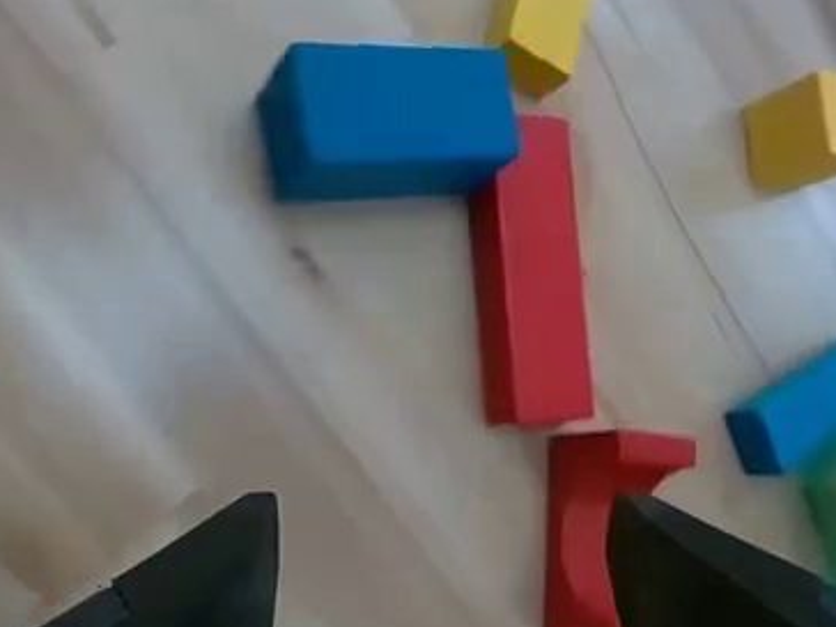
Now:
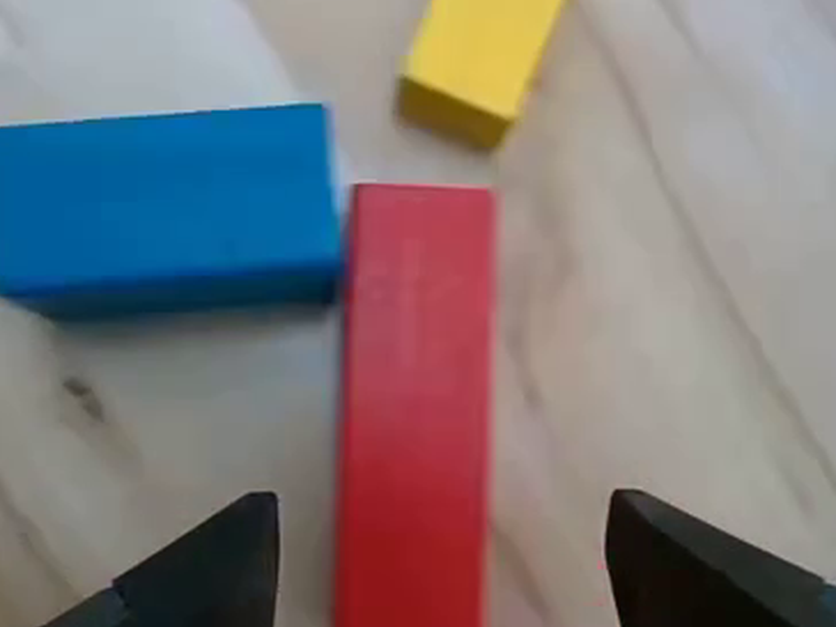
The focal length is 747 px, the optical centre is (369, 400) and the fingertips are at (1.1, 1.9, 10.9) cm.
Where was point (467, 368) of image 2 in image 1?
[566, 240]
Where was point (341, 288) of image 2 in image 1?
[481, 185]
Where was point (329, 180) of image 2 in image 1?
[510, 102]
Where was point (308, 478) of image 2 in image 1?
[455, 323]
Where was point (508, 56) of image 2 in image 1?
[568, 34]
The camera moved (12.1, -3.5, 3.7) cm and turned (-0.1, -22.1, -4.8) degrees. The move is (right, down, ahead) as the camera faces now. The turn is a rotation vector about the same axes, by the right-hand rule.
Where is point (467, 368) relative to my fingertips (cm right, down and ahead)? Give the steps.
Same point in image 1: (566, 240)
Lens distortion: small
Corrected for the turn = (566, 240) rotated by (0.1, 22.1, 4.8) degrees = (946, 239)
Parallax in x = 946 − 467 = 479 px
Pixels from centre = 946 − 369 = 577 px
Depth = (focal length × move right − pixels from centre × move ahead) ÷ parallax = (747 × 12.1 − 577 × 3.7) ÷ 479 = (9038.7 − 2134.9) ÷ 479 = 6903.8 ÷ 479 = 14.4 cm
Right of the camera = (x − centre x) × depth ÷ focal length = (467 − 369) × 14.4 ÷ 747 = 1.9 cm
Down from the camera = (y − centre y) × depth ÷ focal length = (368 − 400) × 14.4 ÷ 747 = -0.6 cm
From the fingertips = (right, down, depth) − fingertips = (1.9, -0.6, 14.4) − (1.1, 1.9, 10.9) = (0.8, -2.5, 3.5) cm
Is that point where the fingertips would close? no
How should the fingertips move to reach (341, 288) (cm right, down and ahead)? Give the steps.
Same point in image 1: (481, 185)
Lens distortion: small
Corrected for the turn = (481, 185) rotated by (0.1, 22.1, 4.8) degrees = (833, 175)
Parallax in x = 833 − 341 = 492 px
Pixels from centre = 833 − 369 = 464 px
Depth = (focal length × move right − pixels from centre × move ahead) ÷ parallax = (747 × 12.1 − 464 × 3.7) ÷ 492 = (9038.7 − 1716.8) ÷ 492 = 7321.9 ÷ 492 = 14.9 cm
Right of the camera = (x − centre x) × depth ÷ focal length = (341 − 369) × 14.9 ÷ 747 = -0.6 cm
Down from the camera = (y − centre y) × depth ÷ focal length = (288 − 400) × 14.9 ÷ 747 = -2.2 cm
From the fingertips = (right, down, depth) − fingertips = (-0.6, -2.2, 14.9) − (1.1, 1.9, 10.9) = (-1.7, -4.1, 4.0) cm
Is that point where the fingertips would close? no
